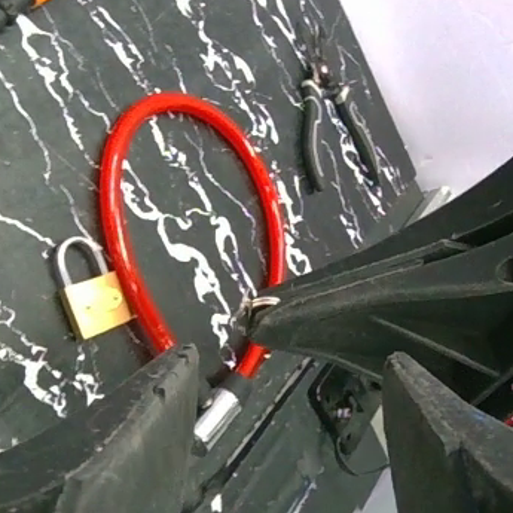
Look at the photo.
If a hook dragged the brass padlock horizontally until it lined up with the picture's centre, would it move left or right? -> Right
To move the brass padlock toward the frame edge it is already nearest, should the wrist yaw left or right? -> Right
